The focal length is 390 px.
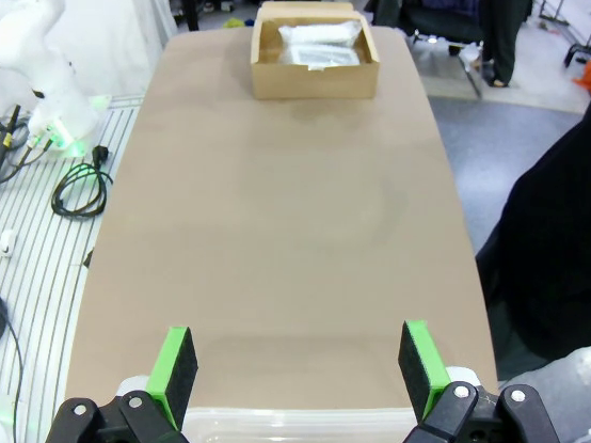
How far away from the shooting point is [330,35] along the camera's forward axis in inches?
29.40

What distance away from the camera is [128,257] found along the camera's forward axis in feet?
1.837

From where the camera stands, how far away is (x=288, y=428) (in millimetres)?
366

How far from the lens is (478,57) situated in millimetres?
2348

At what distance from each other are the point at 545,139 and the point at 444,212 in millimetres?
1980

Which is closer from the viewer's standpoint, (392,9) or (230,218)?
(230,218)

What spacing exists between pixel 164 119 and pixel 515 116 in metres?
2.185

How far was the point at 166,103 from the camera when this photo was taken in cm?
75.5

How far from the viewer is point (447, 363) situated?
0.466 metres

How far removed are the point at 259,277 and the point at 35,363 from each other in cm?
48.5

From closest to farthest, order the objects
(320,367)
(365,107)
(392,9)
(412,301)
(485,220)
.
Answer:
(320,367) < (412,301) < (365,107) < (485,220) < (392,9)

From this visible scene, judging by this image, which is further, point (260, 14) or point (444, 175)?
point (260, 14)

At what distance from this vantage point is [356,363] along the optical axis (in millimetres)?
472

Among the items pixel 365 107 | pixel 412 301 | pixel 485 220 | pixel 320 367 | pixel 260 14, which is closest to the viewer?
pixel 320 367

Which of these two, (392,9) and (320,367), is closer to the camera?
(320,367)

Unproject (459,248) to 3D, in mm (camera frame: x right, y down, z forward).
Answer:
(251, 41, 560)

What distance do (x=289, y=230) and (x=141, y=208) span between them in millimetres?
250

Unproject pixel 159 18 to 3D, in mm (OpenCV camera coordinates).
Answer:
(-777, -1163, 1929)

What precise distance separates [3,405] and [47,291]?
0.255 m

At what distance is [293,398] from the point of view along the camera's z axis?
449 millimetres

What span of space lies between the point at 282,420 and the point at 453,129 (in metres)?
2.012

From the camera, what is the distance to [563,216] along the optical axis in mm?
513

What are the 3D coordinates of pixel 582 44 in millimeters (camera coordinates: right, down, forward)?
(2627, -1617, 2580)
